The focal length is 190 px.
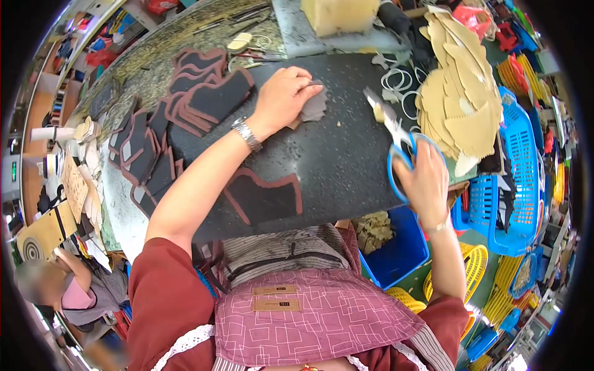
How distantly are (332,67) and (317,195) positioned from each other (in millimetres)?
231

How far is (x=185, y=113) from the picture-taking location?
0.282m

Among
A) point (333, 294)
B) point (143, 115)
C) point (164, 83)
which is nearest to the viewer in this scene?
point (333, 294)

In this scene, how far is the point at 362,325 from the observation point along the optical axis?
177 millimetres

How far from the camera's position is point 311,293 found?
22.6cm

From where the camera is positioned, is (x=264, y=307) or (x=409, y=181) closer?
(x=264, y=307)

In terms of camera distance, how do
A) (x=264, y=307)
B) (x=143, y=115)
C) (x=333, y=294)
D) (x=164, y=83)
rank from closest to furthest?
(x=264, y=307)
(x=333, y=294)
(x=143, y=115)
(x=164, y=83)

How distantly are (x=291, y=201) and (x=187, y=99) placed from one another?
10.44 inches

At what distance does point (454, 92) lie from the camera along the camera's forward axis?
21.8cm

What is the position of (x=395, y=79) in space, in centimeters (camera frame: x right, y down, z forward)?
(19.2, -21.0, 27.5)

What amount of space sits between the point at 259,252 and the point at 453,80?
0.521m

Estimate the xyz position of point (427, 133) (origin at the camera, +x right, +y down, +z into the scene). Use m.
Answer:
(0.244, -0.104, 0.272)

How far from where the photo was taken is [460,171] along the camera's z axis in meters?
0.260

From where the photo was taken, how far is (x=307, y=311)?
0.198 meters

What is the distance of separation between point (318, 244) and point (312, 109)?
0.269 metres

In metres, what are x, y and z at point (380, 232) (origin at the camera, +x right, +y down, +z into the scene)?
(0.436, 0.209, 0.876)

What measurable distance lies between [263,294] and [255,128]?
218 mm

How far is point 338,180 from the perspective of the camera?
1.011 ft

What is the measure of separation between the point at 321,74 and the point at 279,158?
0.169 m

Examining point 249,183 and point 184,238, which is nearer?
point 184,238

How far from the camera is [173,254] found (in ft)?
0.578

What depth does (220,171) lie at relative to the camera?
0.242 metres
